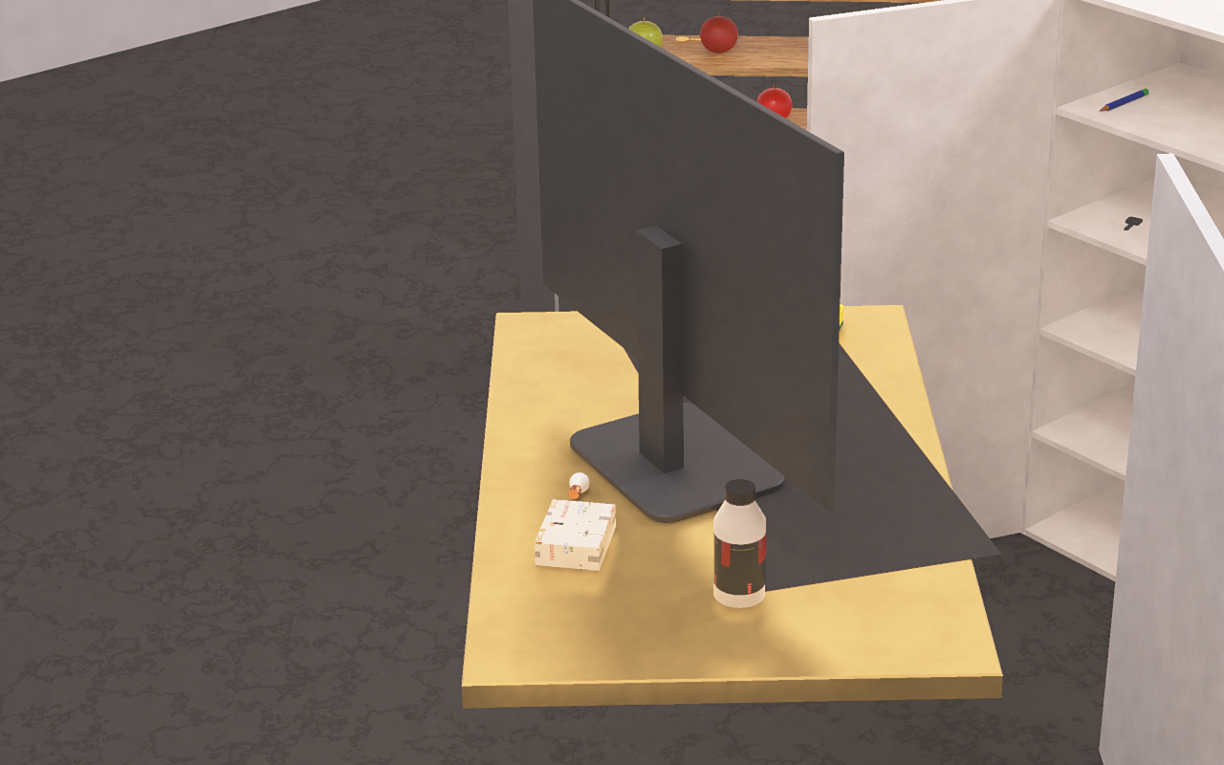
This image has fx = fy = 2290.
Question: Figure out the length of the bottle.
Answer: 0.4 feet

Question: how far is the monitor at (690, 265) from the bulb at (578, 485) in real life
Answer: 0.9 feet

